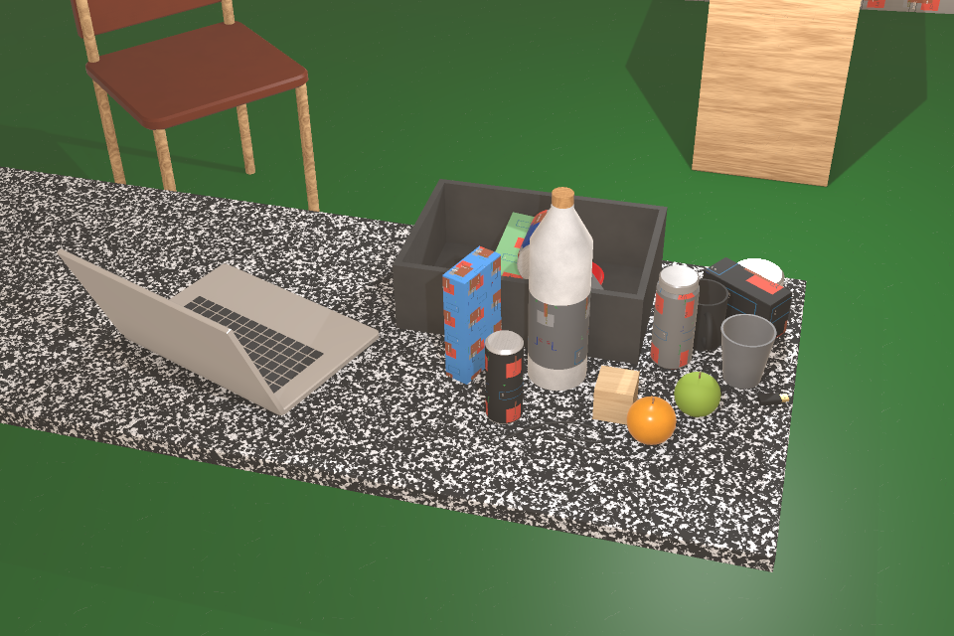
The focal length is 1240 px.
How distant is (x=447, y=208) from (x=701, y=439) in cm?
62.0

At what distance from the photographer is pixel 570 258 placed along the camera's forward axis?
167.2cm

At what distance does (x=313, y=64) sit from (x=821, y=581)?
8.392 ft

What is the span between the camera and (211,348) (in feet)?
5.578

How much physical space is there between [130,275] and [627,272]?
0.826m

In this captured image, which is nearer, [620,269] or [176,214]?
[620,269]

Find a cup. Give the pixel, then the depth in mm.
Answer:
[745, 349], 1751 mm

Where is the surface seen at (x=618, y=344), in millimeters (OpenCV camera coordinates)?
(211, 39, 1844)

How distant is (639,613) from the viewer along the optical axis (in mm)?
2285

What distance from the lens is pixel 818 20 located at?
10.508ft

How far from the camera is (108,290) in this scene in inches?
69.40

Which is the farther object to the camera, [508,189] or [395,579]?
[395,579]

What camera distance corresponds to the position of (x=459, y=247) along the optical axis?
6.917 feet

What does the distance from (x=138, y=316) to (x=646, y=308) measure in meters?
0.747

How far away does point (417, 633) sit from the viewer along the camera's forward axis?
2255 mm

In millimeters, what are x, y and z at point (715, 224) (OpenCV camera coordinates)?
(641, -253, 3334)

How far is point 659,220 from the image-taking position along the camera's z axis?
1954 millimetres

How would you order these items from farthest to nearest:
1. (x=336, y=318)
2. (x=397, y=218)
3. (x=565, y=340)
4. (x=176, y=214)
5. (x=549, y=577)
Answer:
(x=397, y=218) > (x=549, y=577) > (x=176, y=214) > (x=336, y=318) > (x=565, y=340)
